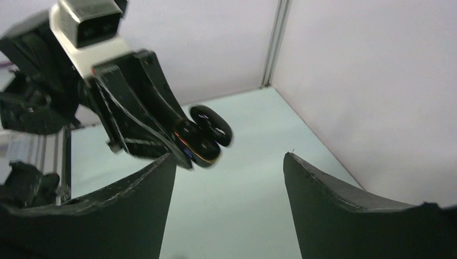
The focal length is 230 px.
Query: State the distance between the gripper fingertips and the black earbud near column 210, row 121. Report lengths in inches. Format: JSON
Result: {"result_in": 2.9}
